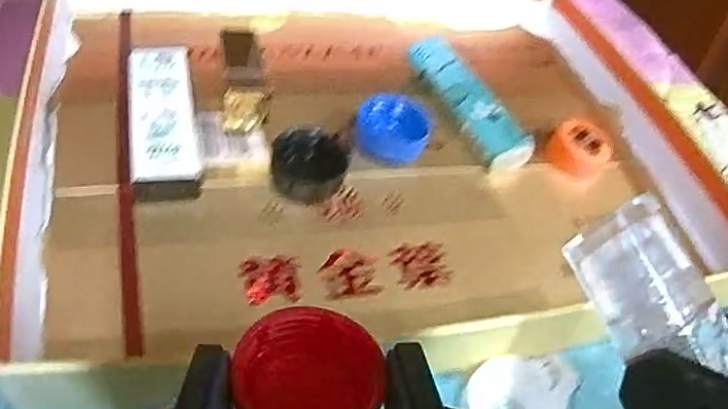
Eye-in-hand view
Input: If I drag the blue cap at 394,126 straight toward the orange cap at 582,147, which way does it move in the image, left or right?
Output: Right.
Input: If you number the objects in this photo along a horizontal line so that the black cap at 310,160 gets a larger number than the teal tube, do you start counting from the right or left?
Output: Right.
Input: Which way could the black cap at 310,160 slide in the image and risk hitting the orange cap at 582,147, right or left?
Output: Right.
Input: To tow the shallow orange-rimmed cardboard tray at 199,277 further from the centre of the photo, which side of it should the rope be tied to, right or left?
Output: Left.
